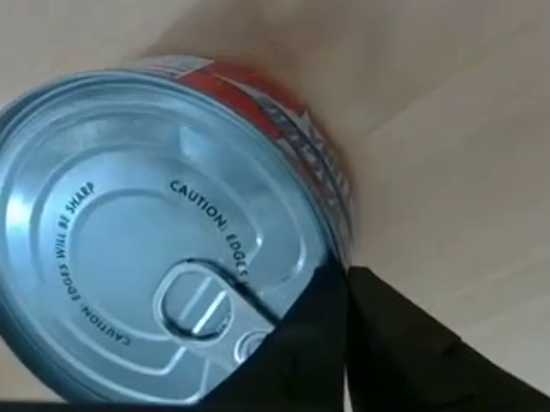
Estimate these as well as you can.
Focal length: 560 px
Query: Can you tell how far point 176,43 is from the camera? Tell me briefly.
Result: Estimated at 12.9 cm.
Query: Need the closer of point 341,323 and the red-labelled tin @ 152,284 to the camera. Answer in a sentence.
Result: Point 341,323 is nearer the lens.
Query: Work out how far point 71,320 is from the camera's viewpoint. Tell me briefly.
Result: 12.6 cm from the camera.
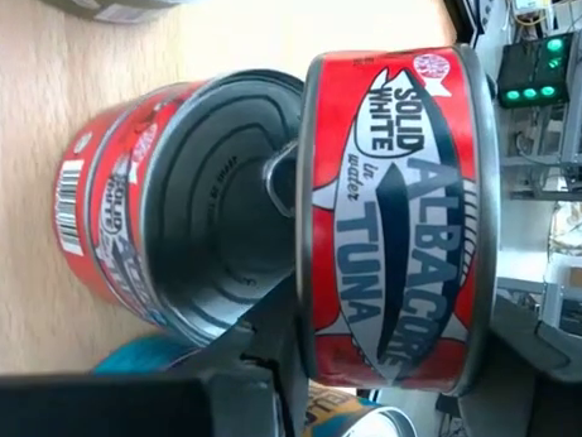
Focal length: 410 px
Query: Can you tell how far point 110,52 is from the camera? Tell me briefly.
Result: Estimated at 15.3 cm.
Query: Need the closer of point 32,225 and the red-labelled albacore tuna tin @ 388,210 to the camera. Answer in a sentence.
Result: The red-labelled albacore tuna tin @ 388,210 is nearer the lens.
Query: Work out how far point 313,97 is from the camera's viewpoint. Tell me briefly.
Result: 7.9 cm from the camera.
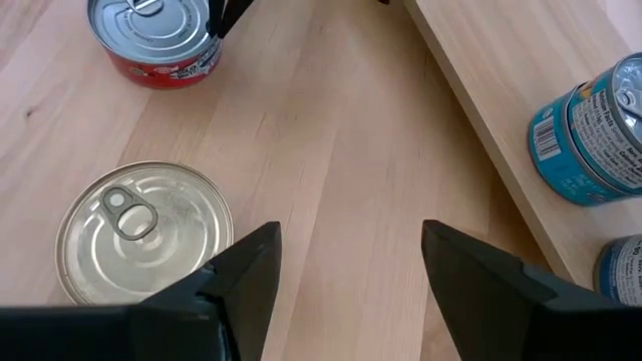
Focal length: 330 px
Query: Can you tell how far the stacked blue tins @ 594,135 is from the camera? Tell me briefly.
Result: Estimated at 19.4 cm.
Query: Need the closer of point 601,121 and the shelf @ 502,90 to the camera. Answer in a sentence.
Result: Point 601,121 is nearer the lens.
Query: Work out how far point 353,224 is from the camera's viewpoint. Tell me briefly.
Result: 24.1 cm from the camera.
